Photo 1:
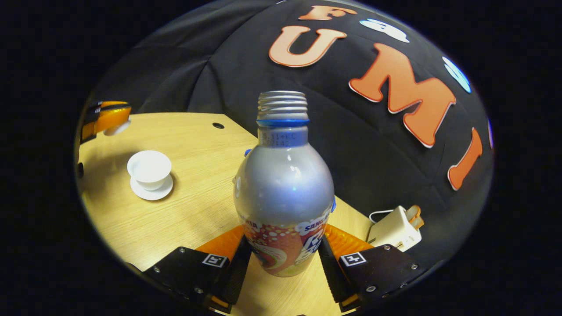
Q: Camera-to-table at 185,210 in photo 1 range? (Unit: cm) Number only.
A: 19.2
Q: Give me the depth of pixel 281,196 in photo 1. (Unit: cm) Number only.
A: 6.7
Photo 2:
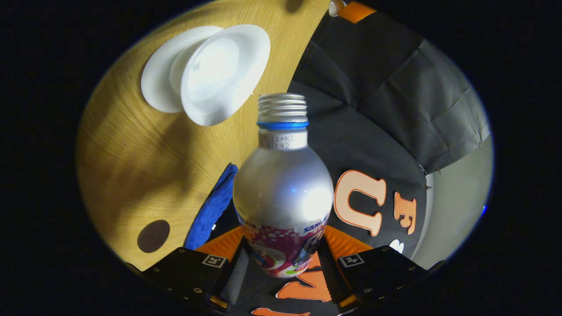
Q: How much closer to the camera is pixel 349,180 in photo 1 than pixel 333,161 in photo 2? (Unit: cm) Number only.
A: 10.5
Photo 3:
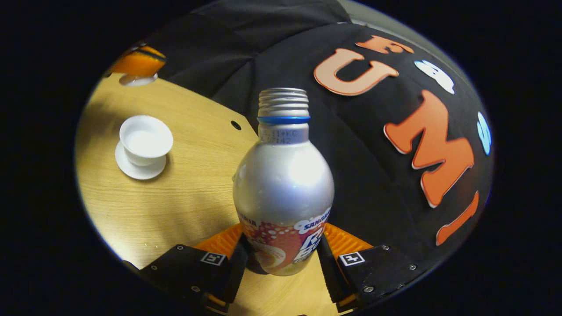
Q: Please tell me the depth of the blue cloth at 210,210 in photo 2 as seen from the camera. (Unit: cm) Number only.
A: 28.1
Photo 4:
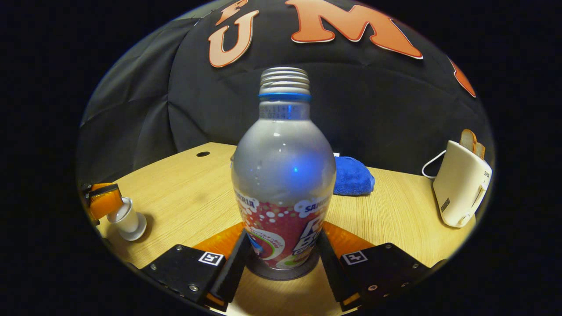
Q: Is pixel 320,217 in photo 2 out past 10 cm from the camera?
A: No.
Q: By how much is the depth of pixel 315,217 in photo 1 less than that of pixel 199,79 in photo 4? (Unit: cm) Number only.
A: 33.3
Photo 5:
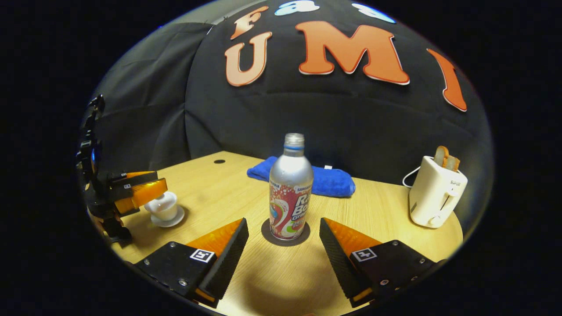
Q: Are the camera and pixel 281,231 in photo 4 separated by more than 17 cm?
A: No.
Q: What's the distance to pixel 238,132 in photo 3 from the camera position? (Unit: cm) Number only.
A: 49.5
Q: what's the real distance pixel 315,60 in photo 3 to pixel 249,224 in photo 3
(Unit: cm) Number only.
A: 64.7
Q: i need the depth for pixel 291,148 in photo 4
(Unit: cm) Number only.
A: 6.8
